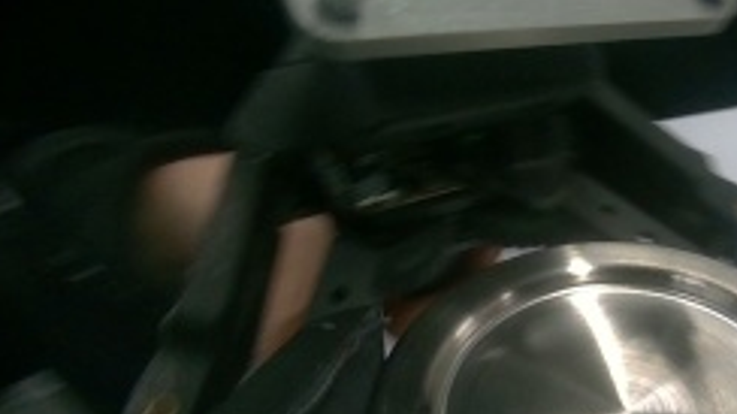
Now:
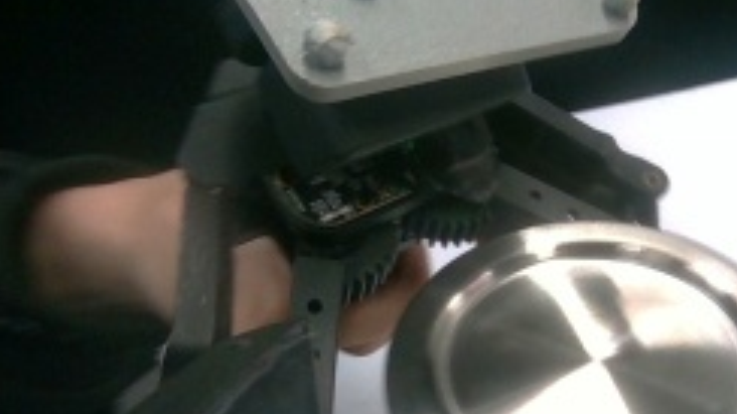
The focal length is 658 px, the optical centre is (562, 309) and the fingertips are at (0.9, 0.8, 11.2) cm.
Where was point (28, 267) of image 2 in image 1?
[130, 235]
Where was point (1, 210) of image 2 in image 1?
[116, 180]
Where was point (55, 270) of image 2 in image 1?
[154, 238]
